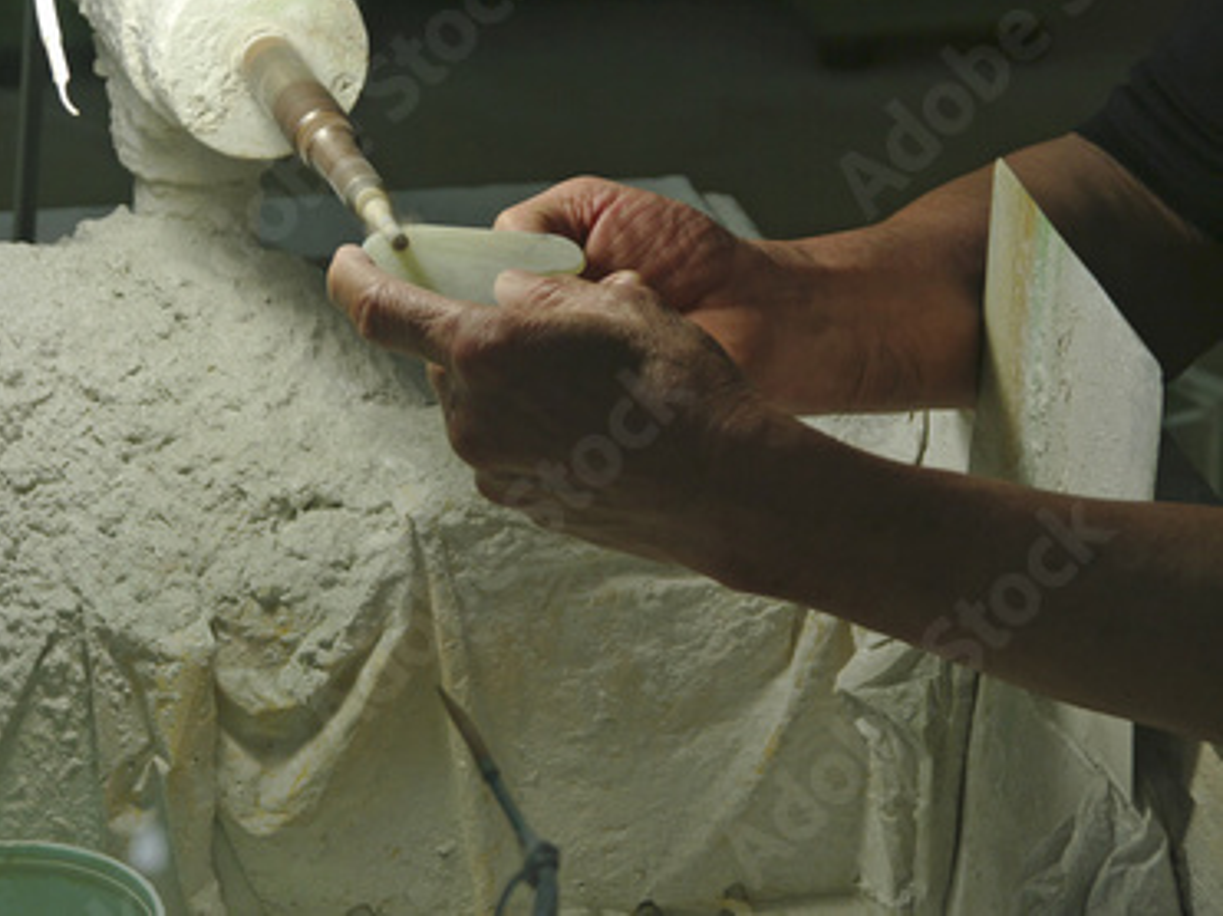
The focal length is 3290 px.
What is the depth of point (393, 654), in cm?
119.1
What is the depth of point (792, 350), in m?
1.221
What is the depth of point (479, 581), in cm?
120.8
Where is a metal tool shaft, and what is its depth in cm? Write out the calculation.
Pixel: (321, 133)
Edge pixels: (255, 41), (403, 245)
Span in the image = √((403 - 255)² + (245 - 41)²) = 252 px
Real span ≈ 9.0 cm
Distance = focal length · real span / span in the image = 3290 · 9.0 / 252 = 117.5 cm
